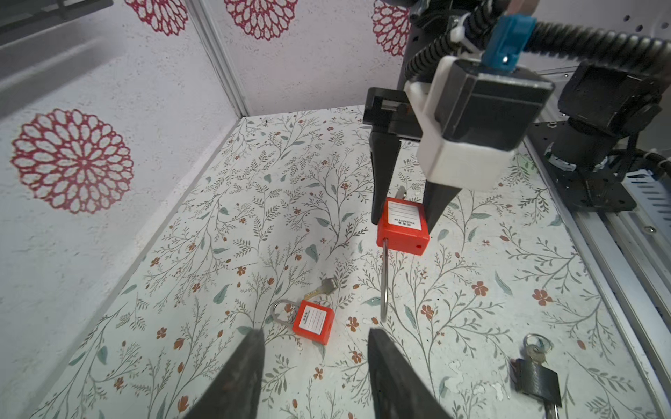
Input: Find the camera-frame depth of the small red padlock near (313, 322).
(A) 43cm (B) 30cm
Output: (B) 30cm
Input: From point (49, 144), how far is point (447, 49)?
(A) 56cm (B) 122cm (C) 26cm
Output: (A) 56cm
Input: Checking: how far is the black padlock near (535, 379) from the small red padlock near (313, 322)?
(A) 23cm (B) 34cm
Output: (A) 23cm
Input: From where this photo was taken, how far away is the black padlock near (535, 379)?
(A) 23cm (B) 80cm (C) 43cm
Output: (A) 23cm
